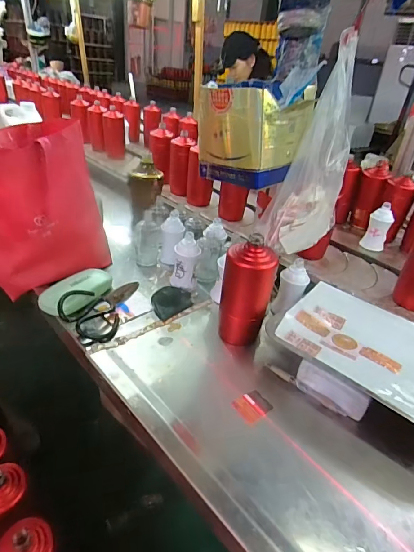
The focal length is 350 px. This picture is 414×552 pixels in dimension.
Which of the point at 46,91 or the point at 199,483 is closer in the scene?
the point at 199,483

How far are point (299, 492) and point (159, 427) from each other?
0.603 ft

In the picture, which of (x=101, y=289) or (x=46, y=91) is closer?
(x=101, y=289)

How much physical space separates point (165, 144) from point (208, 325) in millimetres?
732

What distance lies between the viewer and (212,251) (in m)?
0.80

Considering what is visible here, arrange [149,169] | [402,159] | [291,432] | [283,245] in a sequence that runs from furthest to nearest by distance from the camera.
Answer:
[402,159]
[149,169]
[283,245]
[291,432]

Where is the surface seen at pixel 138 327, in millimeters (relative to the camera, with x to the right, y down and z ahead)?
(-123, 93, 630)

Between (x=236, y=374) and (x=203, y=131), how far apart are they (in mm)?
387

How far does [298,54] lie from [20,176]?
0.48m

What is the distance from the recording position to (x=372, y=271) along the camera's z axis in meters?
0.84

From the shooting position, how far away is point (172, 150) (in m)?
1.09

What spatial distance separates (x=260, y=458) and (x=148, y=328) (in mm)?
288

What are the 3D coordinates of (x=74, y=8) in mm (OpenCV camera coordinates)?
(-826, -1671, 2189)

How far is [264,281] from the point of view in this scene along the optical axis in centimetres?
55.0

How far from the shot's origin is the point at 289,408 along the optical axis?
1.675 ft

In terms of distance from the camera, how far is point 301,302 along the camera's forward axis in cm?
64.2

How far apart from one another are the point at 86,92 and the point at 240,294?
1.72m

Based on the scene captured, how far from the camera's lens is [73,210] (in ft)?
2.23

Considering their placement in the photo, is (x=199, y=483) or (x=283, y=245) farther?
(x=283, y=245)

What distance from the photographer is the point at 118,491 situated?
0.99 metres

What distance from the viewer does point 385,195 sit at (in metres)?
0.96

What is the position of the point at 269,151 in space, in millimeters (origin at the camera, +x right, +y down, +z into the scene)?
(90, -179, 503)

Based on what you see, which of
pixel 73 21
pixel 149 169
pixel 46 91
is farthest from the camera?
pixel 73 21
